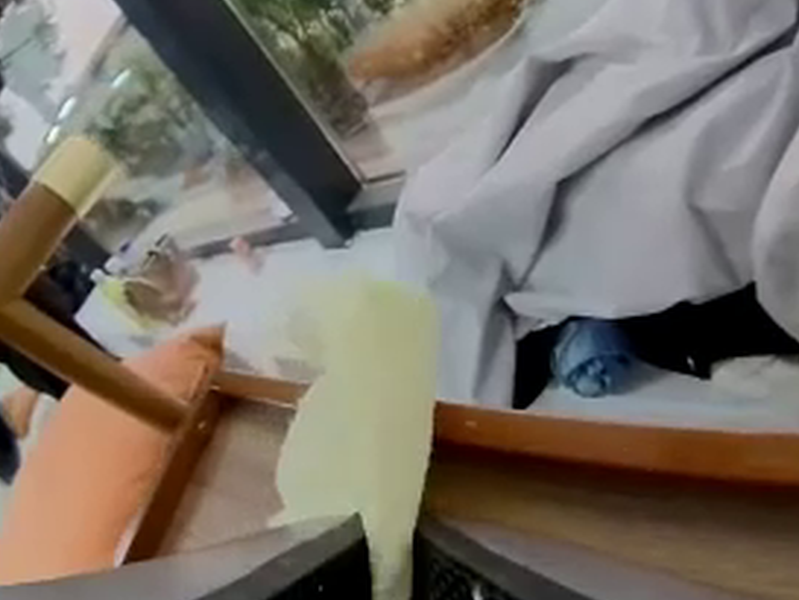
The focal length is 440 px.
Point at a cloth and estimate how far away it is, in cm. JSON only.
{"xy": [595, 364], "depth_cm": 36.3}
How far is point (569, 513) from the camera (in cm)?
10.5
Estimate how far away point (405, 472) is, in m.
0.10
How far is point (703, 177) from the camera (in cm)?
23.7
